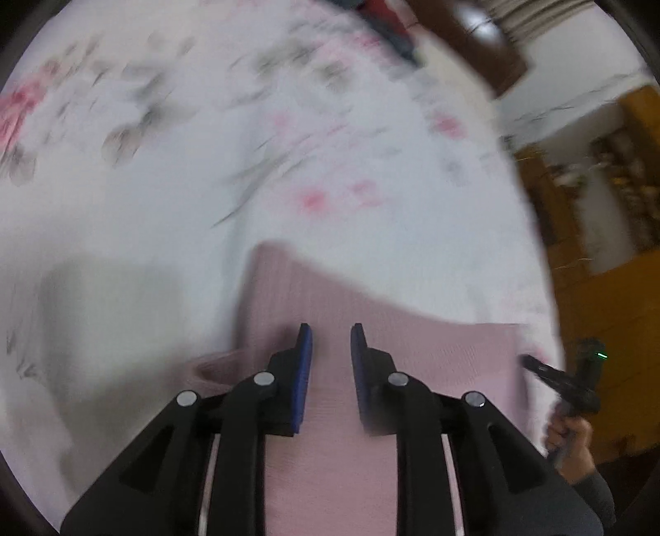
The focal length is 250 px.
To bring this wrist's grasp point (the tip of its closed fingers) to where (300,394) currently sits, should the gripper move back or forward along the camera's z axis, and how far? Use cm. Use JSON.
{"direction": "back", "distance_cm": 5.4}

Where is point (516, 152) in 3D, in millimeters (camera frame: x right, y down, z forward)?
(1592, -1020, 1564)

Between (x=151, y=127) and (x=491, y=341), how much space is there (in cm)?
40.5

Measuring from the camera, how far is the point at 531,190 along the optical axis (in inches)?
58.51

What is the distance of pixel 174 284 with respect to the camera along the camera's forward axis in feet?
0.339

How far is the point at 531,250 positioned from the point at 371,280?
63.8cm

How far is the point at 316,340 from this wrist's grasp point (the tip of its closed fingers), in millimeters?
15

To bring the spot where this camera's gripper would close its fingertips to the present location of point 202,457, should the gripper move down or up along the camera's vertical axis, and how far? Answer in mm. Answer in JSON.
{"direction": "down", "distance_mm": 19}

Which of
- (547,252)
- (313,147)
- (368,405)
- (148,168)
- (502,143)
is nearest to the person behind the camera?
(368,405)

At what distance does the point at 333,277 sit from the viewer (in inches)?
6.43

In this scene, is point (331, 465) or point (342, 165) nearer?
point (331, 465)

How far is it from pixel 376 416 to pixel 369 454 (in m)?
0.098

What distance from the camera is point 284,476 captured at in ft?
0.336

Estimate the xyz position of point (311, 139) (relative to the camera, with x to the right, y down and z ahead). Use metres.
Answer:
(-0.016, -0.108, 0.188)

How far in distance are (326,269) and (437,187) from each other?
0.223m

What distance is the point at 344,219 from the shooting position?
18.4cm

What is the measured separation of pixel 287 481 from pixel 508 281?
42.6 cm

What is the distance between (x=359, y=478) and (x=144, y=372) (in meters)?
0.141

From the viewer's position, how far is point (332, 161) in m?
0.195

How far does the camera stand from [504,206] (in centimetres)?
46.6

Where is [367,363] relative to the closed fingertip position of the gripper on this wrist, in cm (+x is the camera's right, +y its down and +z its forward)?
(1.4, -0.1, -4.1)

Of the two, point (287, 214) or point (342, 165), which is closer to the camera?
point (287, 214)

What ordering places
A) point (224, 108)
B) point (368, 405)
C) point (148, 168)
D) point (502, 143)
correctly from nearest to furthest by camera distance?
point (368, 405)
point (148, 168)
point (224, 108)
point (502, 143)

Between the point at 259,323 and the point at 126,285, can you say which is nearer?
the point at 126,285

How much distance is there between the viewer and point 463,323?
246mm

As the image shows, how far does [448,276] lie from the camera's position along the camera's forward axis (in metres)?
0.251

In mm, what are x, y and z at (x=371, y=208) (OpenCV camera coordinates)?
(34, -53, 207)
